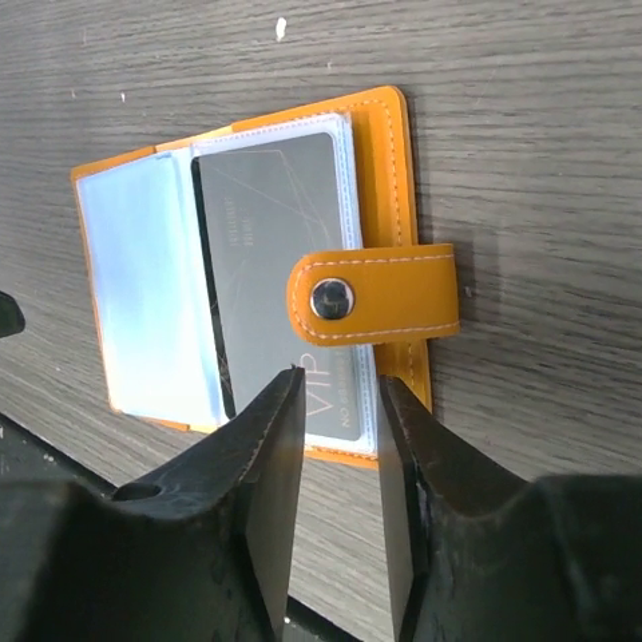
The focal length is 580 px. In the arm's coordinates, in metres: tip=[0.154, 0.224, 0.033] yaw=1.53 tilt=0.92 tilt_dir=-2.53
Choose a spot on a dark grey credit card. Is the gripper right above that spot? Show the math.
Dark grey credit card: pixel (266, 187)
Where the gripper would land: (361, 378)
Gap right in the image ≈ -0.033 m
Gap up in the image ≈ 0.051 m
Image right, in the arm's axes = (cos(yaw), sin(yaw)) = (cos(1.53), sin(1.53)) = (0.041, 0.999)
Image up, in the arm's axes = (-sin(yaw), cos(yaw)) = (-0.999, 0.041)
Move = gap right × image right + gap up × image up = -0.033 × (0.041, 0.999) + 0.051 × (-0.999, 0.041) = (-0.052, -0.031) m
Target = tip + move = (0.154, 0.224) + (-0.052, -0.031) = (0.102, 0.193) m
Distance to move = √((-0.052)² + (-0.031)²) = 0.061 m
Lined up (within 0.02 m)? 0.061 ≥ 0.02, so no
